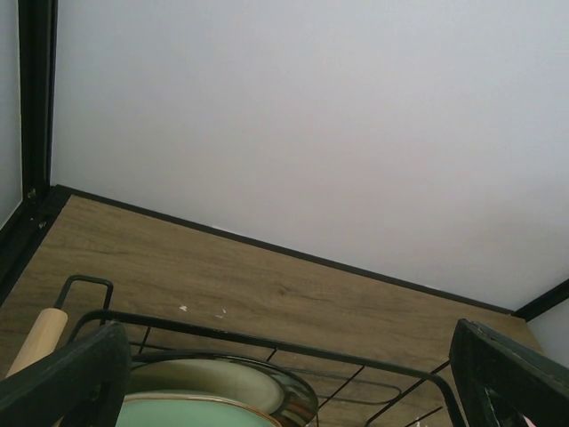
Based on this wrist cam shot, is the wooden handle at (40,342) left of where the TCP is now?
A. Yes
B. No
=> A. Yes
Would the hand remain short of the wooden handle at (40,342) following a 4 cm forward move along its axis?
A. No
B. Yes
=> B. Yes
